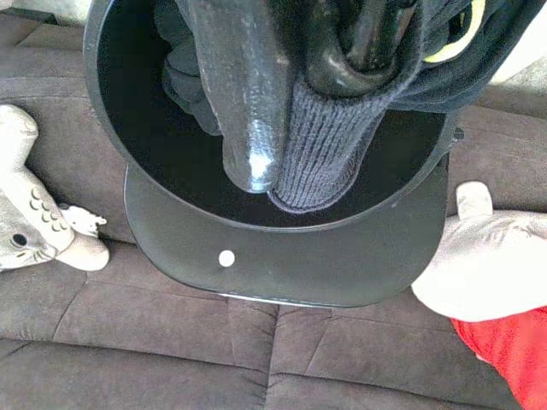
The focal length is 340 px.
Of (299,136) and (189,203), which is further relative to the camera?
(189,203)

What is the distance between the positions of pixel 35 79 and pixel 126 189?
0.373 meters

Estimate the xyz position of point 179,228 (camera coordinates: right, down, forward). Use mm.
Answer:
(-112, 24, 416)

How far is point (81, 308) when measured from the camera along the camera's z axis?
0.856 metres

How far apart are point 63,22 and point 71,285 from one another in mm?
661

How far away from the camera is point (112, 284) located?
2.870 feet

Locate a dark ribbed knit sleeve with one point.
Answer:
(321,141)

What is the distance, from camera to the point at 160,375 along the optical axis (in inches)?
32.96

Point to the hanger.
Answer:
[343, 60]

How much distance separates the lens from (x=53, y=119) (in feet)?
2.043

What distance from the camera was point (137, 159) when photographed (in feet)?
1.128

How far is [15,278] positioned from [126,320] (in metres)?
0.300

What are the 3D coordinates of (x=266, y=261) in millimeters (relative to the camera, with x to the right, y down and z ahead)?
(-7, 64, 414)

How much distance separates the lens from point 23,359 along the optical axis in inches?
32.66

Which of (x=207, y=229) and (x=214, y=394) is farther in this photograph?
(x=214, y=394)

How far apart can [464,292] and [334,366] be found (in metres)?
0.400

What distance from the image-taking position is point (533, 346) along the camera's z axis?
0.729m

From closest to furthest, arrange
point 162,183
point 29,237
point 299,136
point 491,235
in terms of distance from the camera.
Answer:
point 299,136 → point 162,183 → point 491,235 → point 29,237

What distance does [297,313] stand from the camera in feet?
2.906
